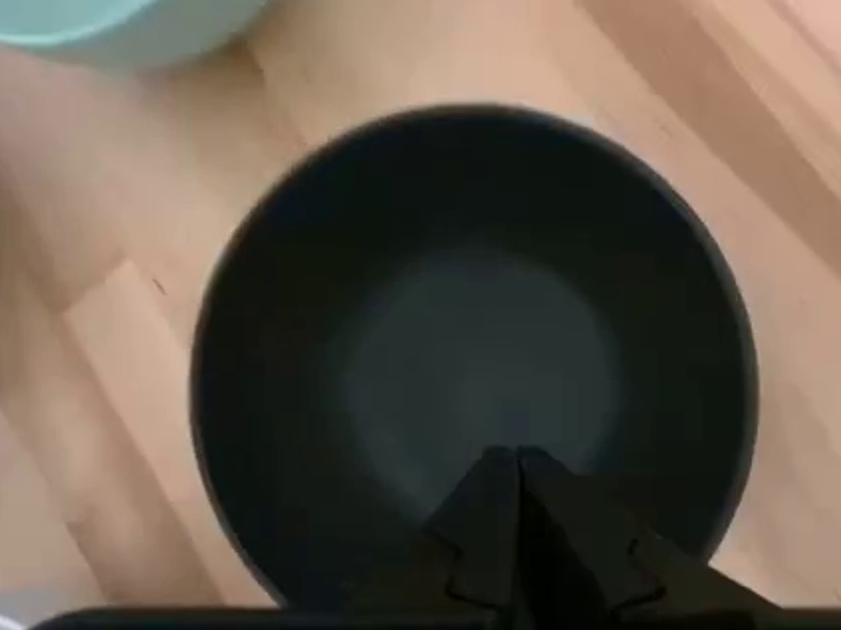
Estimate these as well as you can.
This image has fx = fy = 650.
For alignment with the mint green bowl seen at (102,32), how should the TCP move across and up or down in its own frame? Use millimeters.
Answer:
Go 119 millimeters left and 81 millimeters up.
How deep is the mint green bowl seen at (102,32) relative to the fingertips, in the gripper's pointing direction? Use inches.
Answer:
About 4.6 inches.
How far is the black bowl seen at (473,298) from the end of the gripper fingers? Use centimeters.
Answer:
About 12.3 centimeters straight-line.
